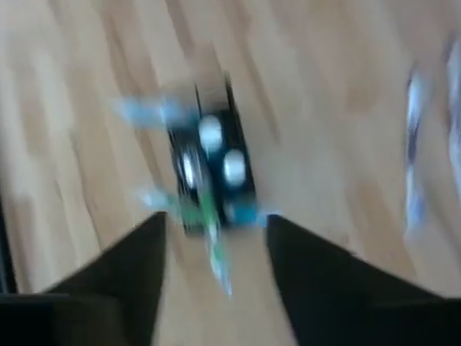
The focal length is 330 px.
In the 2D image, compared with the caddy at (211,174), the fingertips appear lower.
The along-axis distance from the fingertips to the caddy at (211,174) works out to 24.2 cm.
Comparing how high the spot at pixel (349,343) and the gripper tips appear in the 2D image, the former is lower.
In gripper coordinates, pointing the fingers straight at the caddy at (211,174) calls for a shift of 1.5 cm right and 7.4 cm down.
